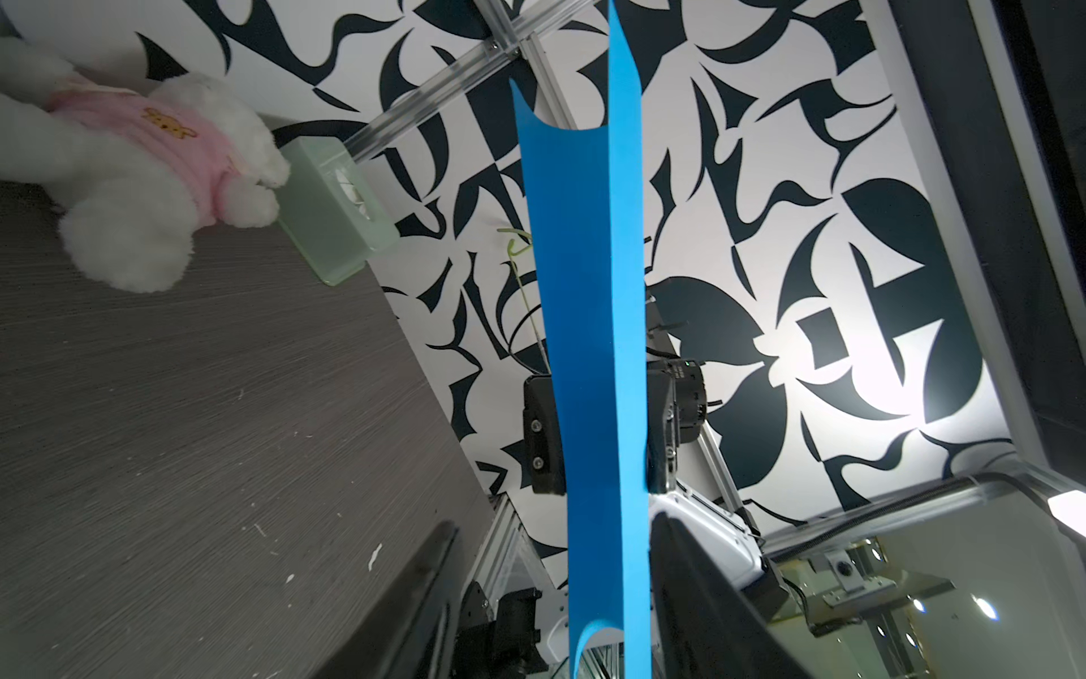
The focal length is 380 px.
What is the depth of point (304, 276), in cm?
57.8
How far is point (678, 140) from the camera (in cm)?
68.0
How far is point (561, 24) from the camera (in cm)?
67.7
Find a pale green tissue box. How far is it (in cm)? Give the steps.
Pixel: (334, 218)
Edges: (285, 231), (364, 181)
Size in the image = sqrt((364 - 285)**2 + (231 - 181)**2) = 93 px
True size ~ 14.4 cm
Depth = focal length * true size / size in the image = 380 * 14.4 / 93 = 58.8 cm
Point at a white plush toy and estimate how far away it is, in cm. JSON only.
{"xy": [153, 166], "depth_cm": 34.1}
